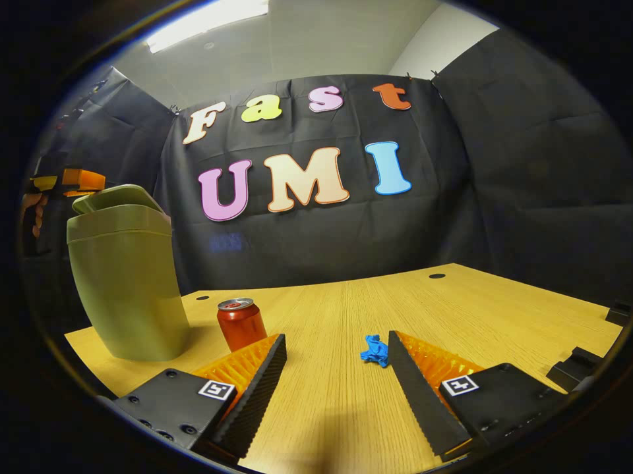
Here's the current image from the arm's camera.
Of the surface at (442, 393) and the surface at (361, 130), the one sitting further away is the surface at (361, 130).
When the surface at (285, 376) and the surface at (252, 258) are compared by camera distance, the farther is the surface at (252, 258).
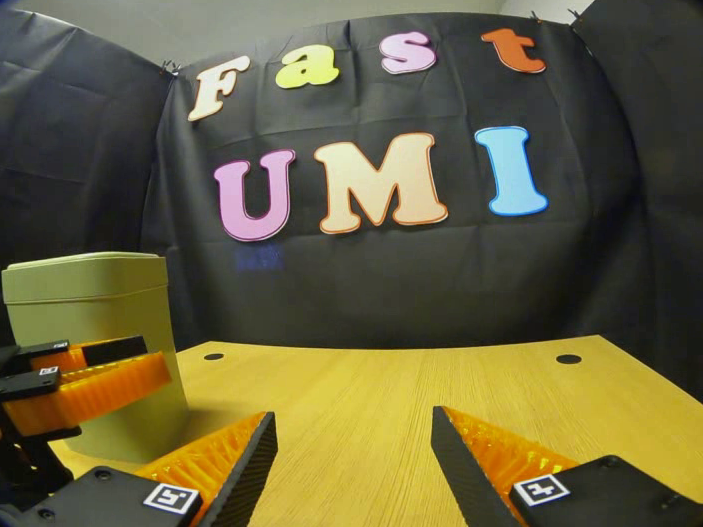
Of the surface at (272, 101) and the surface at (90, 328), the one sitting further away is the surface at (272, 101).
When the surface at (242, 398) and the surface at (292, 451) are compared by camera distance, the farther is the surface at (242, 398).
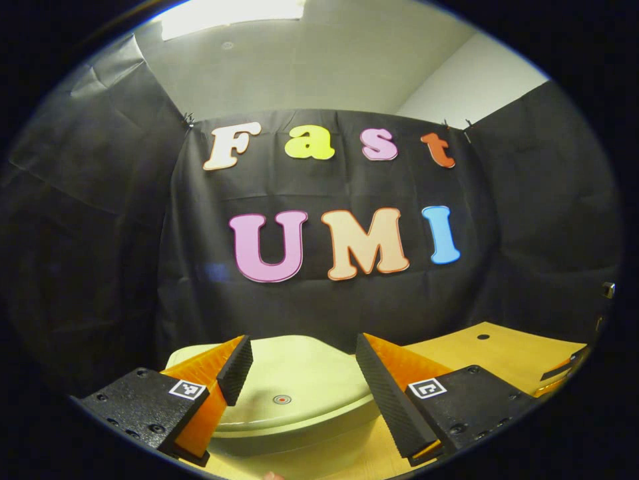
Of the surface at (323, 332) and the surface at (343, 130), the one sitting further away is the surface at (343, 130).
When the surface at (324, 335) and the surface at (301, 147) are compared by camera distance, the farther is the surface at (301, 147).
